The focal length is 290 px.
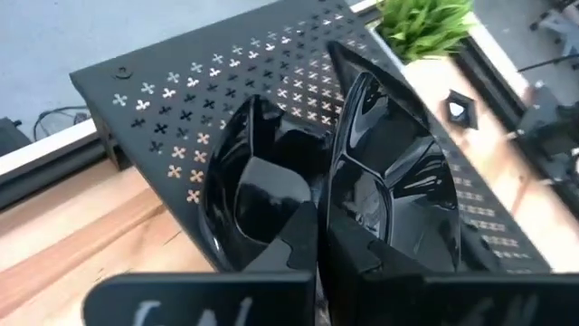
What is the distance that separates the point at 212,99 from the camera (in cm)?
17.5

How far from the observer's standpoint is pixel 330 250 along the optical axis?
8.1cm

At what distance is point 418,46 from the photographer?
13.38 inches

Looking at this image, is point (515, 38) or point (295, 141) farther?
point (515, 38)

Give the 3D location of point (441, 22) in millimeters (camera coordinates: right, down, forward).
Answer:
(169, -162, 328)

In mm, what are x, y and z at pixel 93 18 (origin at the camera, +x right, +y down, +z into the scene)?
(-779, -578, 1137)

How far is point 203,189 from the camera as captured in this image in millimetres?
147

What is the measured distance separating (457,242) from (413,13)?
25.2 centimetres

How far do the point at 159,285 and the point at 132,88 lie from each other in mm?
153

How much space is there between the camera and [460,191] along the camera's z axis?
0.24 meters

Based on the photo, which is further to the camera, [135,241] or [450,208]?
[135,241]

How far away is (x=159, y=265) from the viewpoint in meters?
0.26

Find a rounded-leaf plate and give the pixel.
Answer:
(389,185)

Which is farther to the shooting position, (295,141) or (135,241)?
(135,241)

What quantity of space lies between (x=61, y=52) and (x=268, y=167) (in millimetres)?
1288

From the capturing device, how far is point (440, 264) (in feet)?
0.60

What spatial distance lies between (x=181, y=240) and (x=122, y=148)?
0.463 feet

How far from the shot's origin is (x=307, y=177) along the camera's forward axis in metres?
0.16
